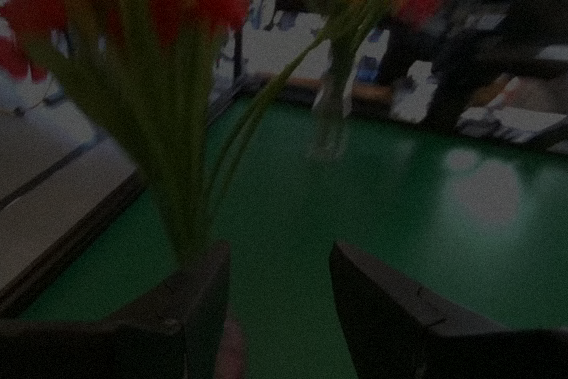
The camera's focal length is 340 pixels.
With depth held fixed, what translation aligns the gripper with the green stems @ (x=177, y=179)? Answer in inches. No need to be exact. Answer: 2 in to the left, then 0 in up.
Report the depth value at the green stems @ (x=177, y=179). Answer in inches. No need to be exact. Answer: 7 in.
